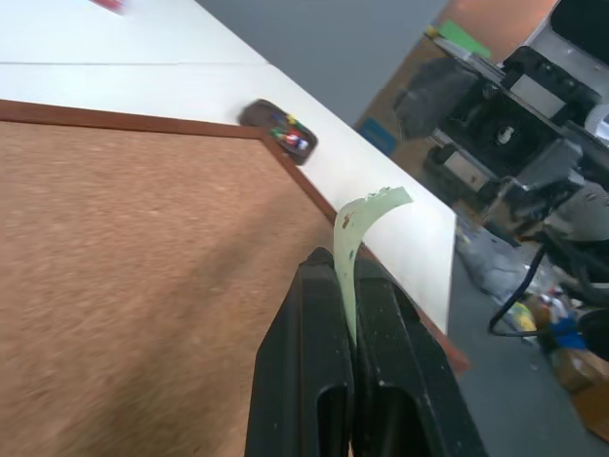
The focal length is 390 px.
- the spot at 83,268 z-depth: 6 in
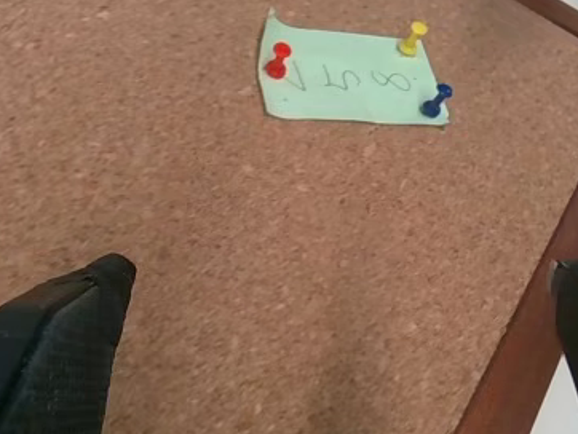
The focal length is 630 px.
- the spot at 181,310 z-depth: 7 in
